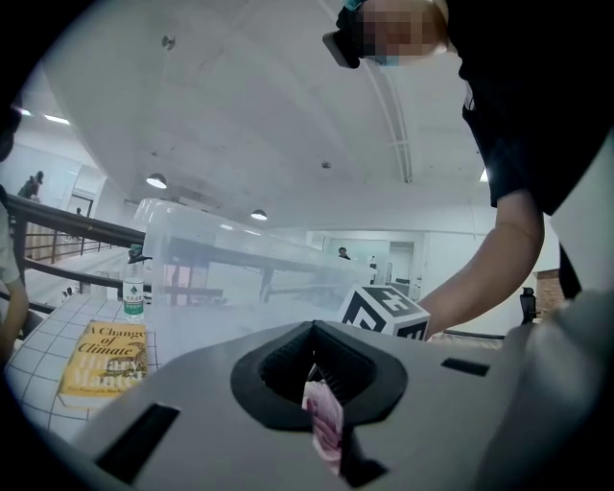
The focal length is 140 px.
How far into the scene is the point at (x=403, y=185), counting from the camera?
approx. 3.09 m
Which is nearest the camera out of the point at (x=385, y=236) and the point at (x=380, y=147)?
the point at (x=380, y=147)
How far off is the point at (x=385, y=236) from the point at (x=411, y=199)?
approx. 2.12 m
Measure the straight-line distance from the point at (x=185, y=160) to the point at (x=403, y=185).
approx. 6.39 m
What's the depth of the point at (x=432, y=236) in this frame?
approx. 2.64 m
